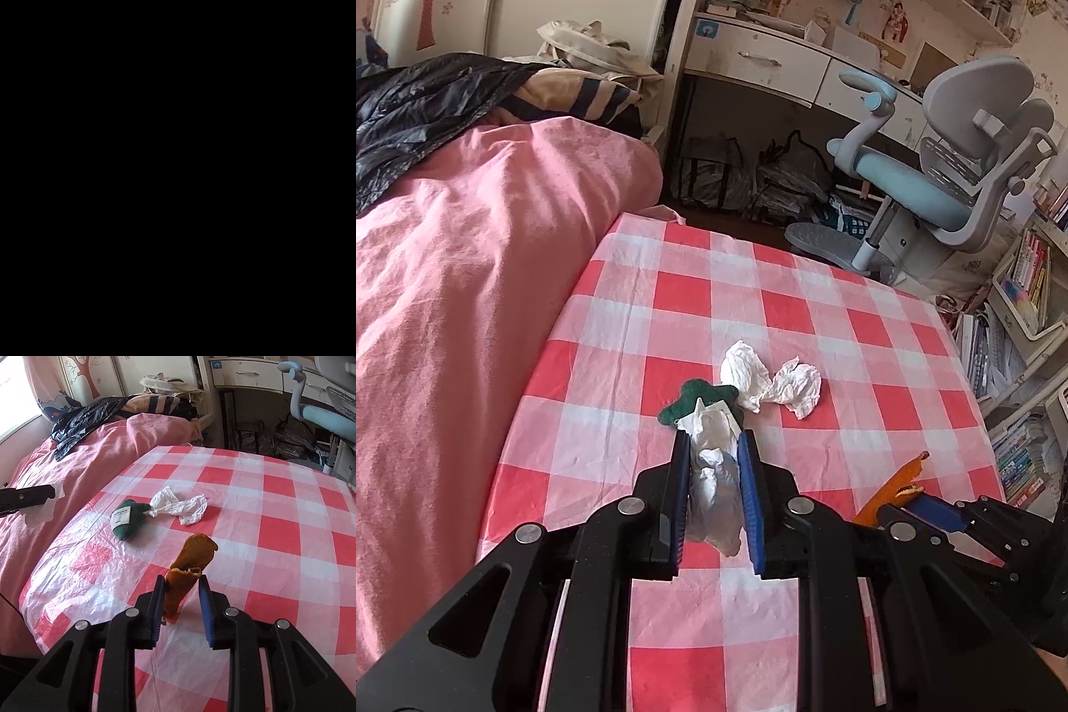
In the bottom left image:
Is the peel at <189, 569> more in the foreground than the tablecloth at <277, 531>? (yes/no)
Yes.
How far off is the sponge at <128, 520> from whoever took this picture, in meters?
The depth is 0.208 meters.
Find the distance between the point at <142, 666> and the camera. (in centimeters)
11.4 centimeters, roughly.
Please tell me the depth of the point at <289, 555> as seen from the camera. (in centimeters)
It's about 15.8 centimeters away.
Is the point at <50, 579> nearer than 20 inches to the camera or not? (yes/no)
Yes.
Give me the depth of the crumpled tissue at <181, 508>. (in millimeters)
It's roughly 224 millimeters from the lens.
